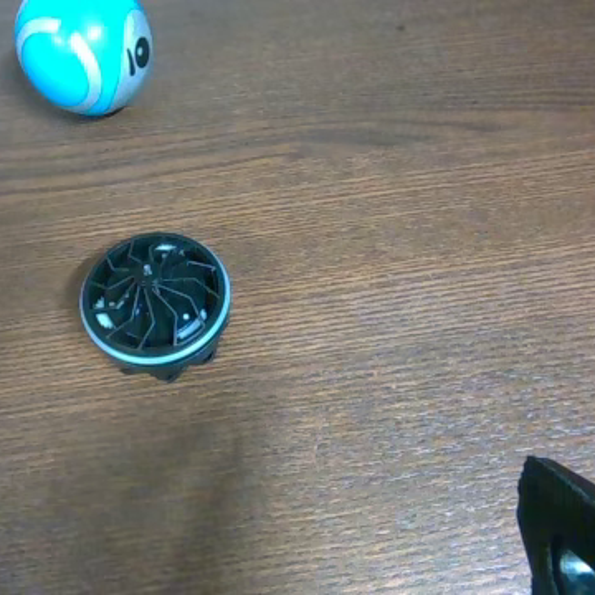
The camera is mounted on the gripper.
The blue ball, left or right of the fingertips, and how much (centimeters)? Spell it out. six centimetres left
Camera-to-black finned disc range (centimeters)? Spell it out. eighteen centimetres
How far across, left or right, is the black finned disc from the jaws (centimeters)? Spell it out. three centimetres left
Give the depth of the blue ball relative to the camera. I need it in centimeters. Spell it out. twenty-two centimetres
